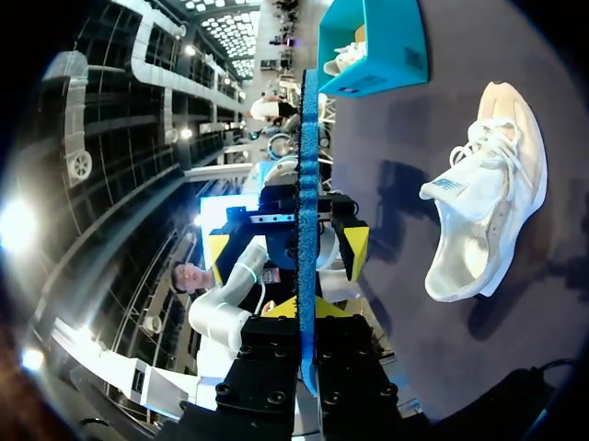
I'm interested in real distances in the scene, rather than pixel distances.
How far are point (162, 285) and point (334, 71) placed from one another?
6.544 metres

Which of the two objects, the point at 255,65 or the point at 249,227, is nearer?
the point at 249,227

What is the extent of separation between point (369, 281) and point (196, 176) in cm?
697.2

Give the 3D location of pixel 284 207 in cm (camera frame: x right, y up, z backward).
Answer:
(-2.5, 2.1, -21.1)

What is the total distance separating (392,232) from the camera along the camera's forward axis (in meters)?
0.457

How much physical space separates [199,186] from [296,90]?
6.073 m

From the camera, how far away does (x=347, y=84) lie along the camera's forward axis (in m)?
0.390

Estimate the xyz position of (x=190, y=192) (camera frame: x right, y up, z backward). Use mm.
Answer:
(-4449, 1283, -6366)

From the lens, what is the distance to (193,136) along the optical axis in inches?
239.69

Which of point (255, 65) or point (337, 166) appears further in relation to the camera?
point (255, 65)

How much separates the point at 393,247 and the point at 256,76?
8.420 m

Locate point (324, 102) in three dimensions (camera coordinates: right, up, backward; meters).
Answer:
(0.211, 1.545, -2.059)

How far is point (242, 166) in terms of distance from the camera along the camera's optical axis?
5.934 m

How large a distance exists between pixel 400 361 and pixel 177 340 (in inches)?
269.31

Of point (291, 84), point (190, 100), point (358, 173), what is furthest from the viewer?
point (190, 100)

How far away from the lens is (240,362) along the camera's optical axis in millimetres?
61

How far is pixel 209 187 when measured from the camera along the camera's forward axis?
6.824 meters

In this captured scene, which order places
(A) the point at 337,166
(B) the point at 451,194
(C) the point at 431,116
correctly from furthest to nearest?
(A) the point at 337,166 > (C) the point at 431,116 > (B) the point at 451,194

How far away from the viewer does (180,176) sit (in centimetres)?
562.4

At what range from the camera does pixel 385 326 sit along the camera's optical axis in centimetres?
47.8

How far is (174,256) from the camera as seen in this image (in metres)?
5.410

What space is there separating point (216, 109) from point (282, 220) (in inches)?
341.90

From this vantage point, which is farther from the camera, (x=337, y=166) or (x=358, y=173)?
(x=337, y=166)
